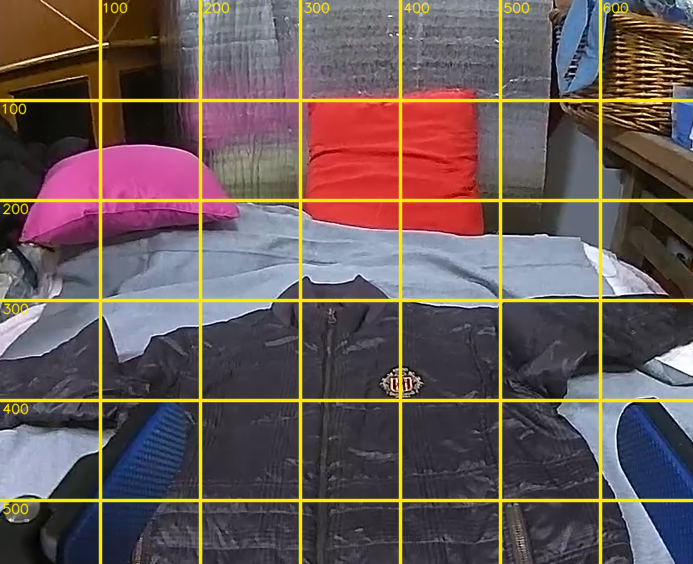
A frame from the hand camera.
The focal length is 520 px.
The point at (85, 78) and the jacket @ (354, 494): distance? roughly 1103 millimeters
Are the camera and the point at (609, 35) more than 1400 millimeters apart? nope
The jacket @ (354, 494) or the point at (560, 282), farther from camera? the point at (560, 282)
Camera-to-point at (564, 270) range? roughly 861 millimeters
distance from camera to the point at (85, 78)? roughly 1061 millimeters
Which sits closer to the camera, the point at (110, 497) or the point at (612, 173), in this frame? the point at (110, 497)
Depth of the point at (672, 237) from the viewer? roughly 1137 millimeters
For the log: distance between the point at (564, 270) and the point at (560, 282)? roughly 48 millimeters
